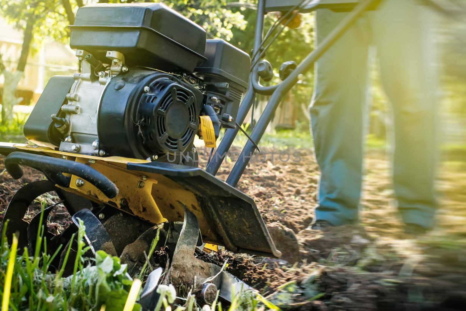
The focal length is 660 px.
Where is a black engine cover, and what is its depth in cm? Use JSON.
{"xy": [148, 115], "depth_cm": 109.8}
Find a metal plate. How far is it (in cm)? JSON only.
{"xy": [209, 208], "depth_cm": 113.2}
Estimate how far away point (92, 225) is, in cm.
108.8
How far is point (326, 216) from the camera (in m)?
1.557
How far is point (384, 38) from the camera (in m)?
1.435
